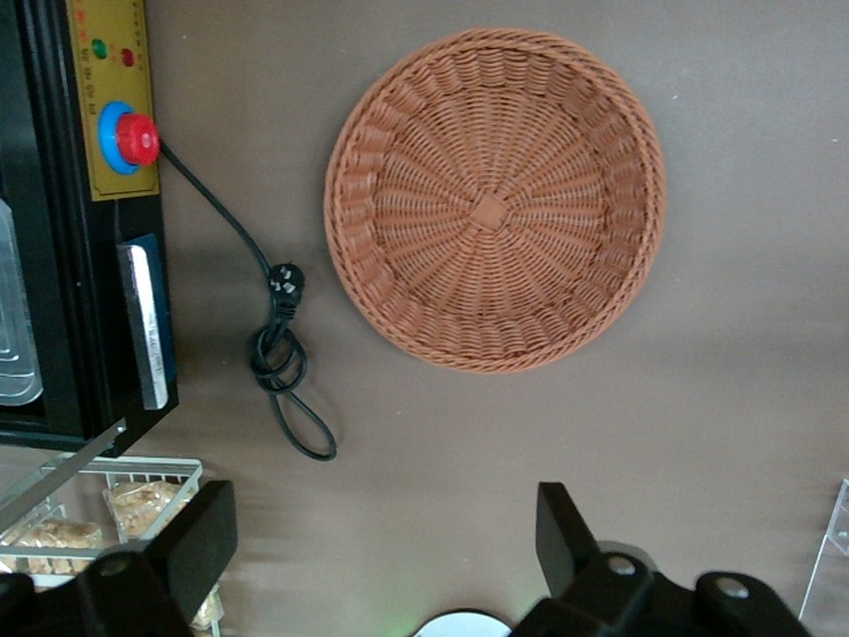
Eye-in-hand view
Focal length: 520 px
The reddish-brown wicker basket at (496, 191) is the target. How far do I shift sideways and vertically to align?
[A] right by 8 centimeters; up by 12 centimeters [B] left by 8 centimeters; up by 12 centimeters [C] left by 8 centimeters; down by 12 centimeters [D] right by 8 centimeters; down by 12 centimeters
[A] right by 8 centimeters; up by 12 centimeters
What's the approach-axis offset to the reddish-brown wicker basket at (496, 191) from the fingertips?
[A] 34 centimeters [B] 19 centimeters
[A] 34 centimeters
